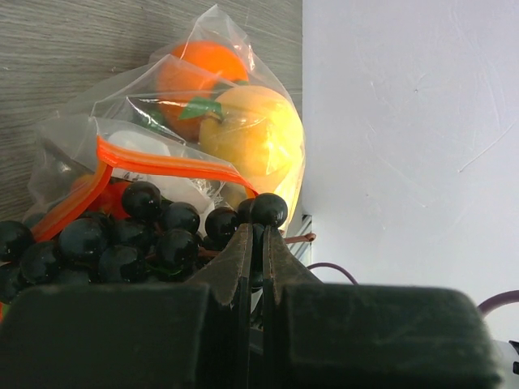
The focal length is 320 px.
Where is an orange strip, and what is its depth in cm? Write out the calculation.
Position in the image: (66, 212)
Endpoints: (37, 240), (111, 167)
Apparent span = √((111 − 37)² + (240 − 167)²) = 104 px
True span ≈ 4.9 cm
Depth = focal length × true span / apparent span = 320 × 4.9 / 104 = 15.1 cm
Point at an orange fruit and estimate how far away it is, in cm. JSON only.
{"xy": [181, 81], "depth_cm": 23.5}
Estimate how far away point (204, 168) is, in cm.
16.6
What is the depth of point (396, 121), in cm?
64.3
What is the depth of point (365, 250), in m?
0.762
